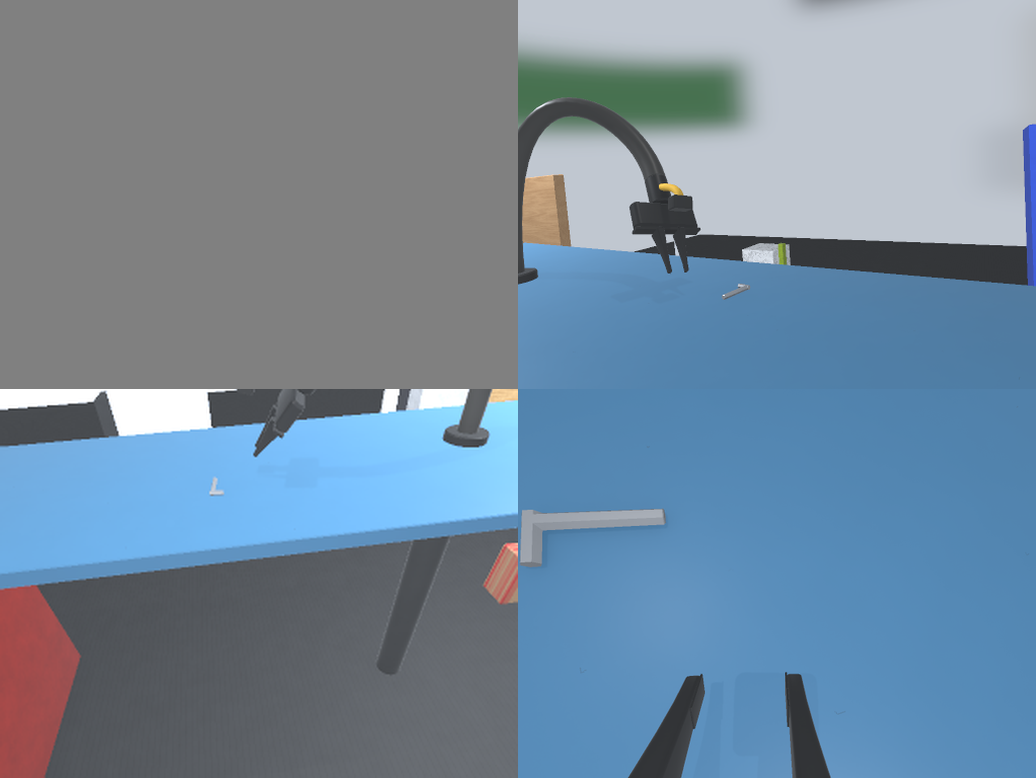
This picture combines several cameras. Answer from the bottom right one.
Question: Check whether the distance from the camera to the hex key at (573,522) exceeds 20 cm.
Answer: no

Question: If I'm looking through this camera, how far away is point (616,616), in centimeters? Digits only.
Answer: 13.9

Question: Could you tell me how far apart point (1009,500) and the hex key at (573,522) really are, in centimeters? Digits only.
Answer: 25.6

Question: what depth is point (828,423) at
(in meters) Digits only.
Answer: 0.186

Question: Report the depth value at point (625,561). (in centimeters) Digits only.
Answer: 14.6

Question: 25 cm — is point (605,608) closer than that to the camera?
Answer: yes

